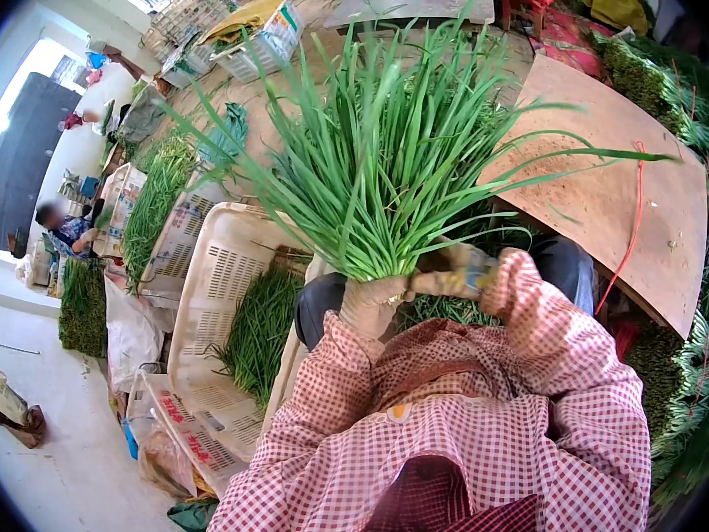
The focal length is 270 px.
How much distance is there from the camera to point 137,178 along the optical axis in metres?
1.355

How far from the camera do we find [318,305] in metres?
0.476

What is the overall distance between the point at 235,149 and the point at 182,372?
112.5cm

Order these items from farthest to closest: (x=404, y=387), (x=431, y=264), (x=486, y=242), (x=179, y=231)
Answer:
1. (x=179, y=231)
2. (x=486, y=242)
3. (x=431, y=264)
4. (x=404, y=387)

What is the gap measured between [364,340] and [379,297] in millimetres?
60

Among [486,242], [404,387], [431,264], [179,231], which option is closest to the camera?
[404,387]

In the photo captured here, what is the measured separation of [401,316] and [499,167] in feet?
1.783

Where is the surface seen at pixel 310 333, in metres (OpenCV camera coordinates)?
(-0.078, 0.122, 0.476)

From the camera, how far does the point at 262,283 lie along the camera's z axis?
0.998 meters

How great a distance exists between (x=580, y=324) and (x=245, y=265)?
100.2 centimetres

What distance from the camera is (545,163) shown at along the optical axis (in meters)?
0.388

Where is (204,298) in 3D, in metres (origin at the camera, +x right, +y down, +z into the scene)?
(-0.514, 0.112, 0.829)

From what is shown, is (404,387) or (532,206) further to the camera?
(532,206)

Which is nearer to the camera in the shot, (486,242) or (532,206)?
(532,206)

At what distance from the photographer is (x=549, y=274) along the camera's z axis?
1.083 ft

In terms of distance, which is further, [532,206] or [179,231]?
[179,231]

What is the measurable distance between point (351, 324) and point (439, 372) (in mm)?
143

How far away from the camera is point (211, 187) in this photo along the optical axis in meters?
0.962

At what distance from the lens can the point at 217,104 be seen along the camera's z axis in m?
1.525

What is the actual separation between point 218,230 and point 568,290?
3.058ft

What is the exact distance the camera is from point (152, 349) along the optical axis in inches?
43.47

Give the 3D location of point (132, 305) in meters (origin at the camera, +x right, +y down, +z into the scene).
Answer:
(-1.297, 0.240, 1.182)

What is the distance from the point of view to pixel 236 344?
37.11 inches
